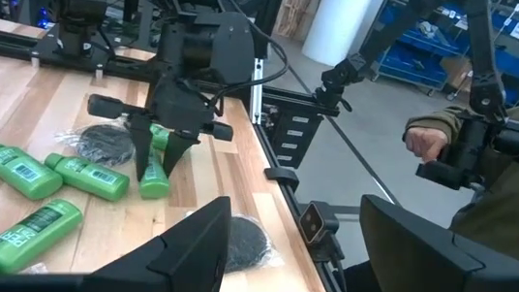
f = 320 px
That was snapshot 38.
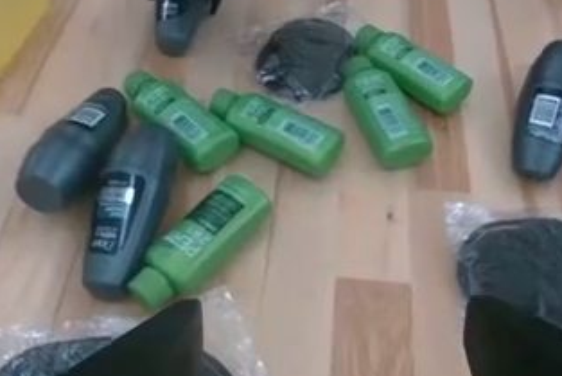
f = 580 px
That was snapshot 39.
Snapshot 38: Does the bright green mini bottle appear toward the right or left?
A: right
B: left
B
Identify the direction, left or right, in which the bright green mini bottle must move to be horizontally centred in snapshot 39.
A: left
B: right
B
